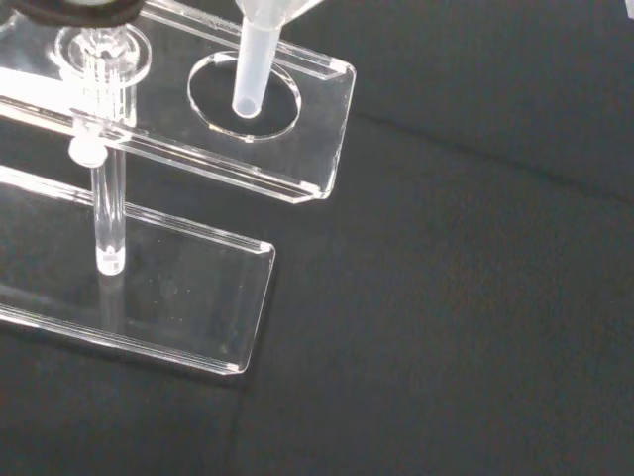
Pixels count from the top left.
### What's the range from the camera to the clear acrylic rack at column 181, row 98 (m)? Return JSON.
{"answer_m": 0.241}

